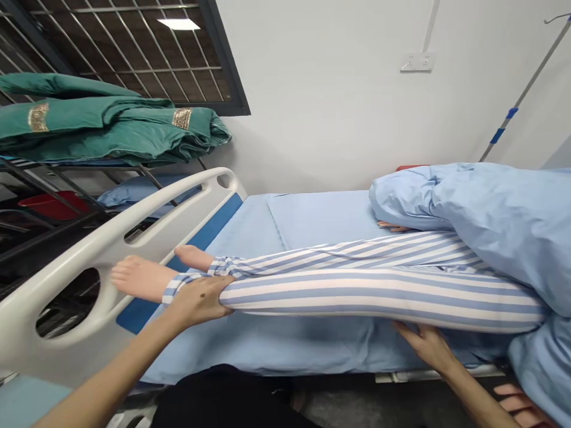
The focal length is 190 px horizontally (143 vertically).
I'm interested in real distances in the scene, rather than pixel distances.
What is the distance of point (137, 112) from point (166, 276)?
1026 millimetres

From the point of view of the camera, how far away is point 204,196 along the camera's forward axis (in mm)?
802

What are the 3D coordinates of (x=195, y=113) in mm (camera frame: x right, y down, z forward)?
(-443, -700, 1129)

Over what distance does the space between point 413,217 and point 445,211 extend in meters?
0.148

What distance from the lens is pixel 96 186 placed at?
1889mm

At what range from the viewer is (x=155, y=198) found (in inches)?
23.85

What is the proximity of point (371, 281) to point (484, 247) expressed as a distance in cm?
27.5

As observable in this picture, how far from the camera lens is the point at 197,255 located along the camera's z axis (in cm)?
57.6

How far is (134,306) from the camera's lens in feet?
1.678

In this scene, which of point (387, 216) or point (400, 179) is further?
point (387, 216)

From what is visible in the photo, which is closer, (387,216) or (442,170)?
(442,170)

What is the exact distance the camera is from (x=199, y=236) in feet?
2.511

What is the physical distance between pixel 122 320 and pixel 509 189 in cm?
92.5

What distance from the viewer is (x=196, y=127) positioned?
1.129m

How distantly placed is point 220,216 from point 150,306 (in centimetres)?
46.1

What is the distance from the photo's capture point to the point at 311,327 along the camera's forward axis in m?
0.429

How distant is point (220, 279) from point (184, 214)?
1.300 ft

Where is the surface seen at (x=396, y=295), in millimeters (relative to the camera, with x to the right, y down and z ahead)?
(178, 173, 262)

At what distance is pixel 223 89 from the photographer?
128.2cm

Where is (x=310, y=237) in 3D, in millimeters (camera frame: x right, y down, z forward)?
(104, 120, 715)
